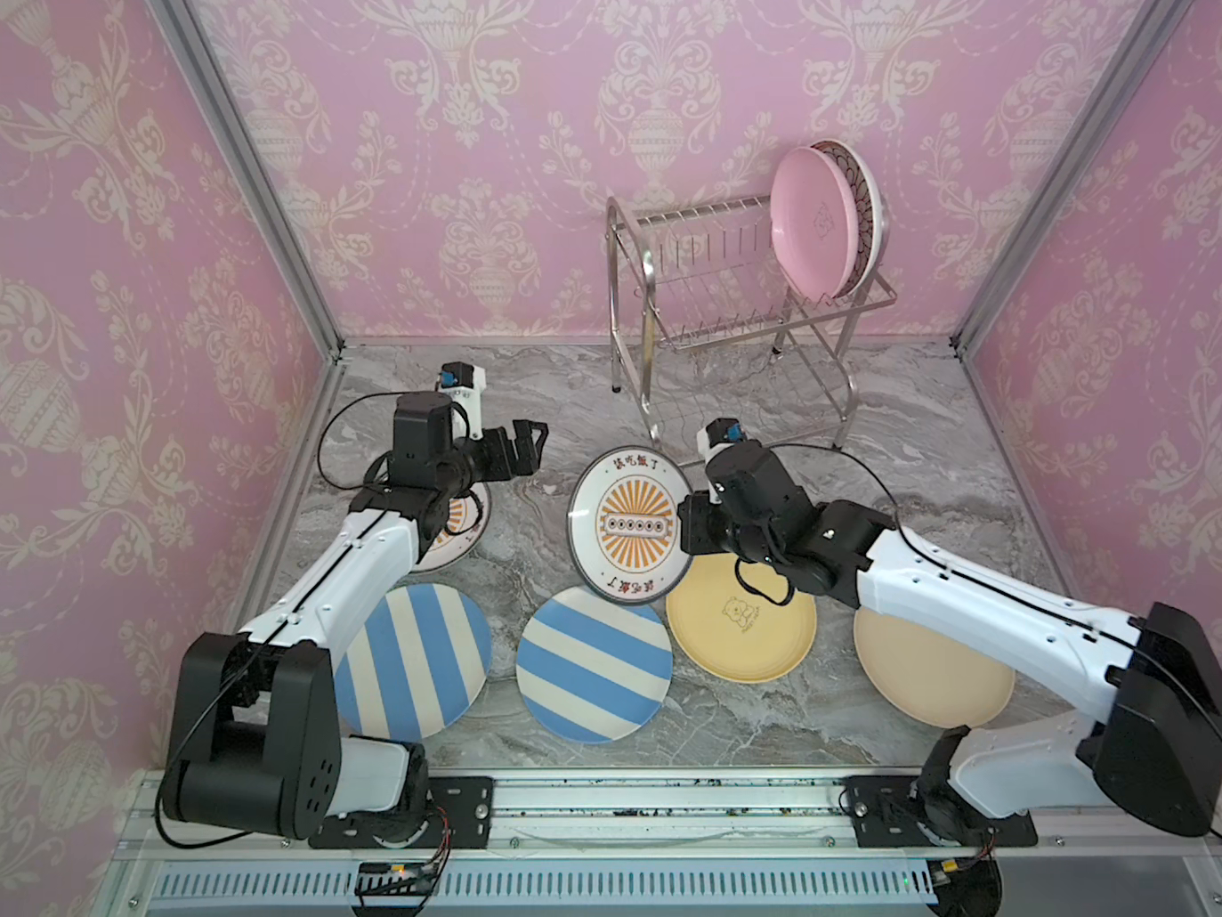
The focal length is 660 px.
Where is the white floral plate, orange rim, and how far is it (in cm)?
(869, 199), 76.7 cm
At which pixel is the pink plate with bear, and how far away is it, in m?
(803, 207), 0.889 m
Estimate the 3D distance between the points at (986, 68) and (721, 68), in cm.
35.1
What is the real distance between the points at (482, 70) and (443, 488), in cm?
57.4
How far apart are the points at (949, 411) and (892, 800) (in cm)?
63.6
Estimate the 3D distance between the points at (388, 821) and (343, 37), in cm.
93.3
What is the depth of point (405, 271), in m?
1.157
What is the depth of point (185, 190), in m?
0.864
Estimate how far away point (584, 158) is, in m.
0.987
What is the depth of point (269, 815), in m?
0.422
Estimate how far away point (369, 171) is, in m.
1.007
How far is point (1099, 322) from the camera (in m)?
0.944
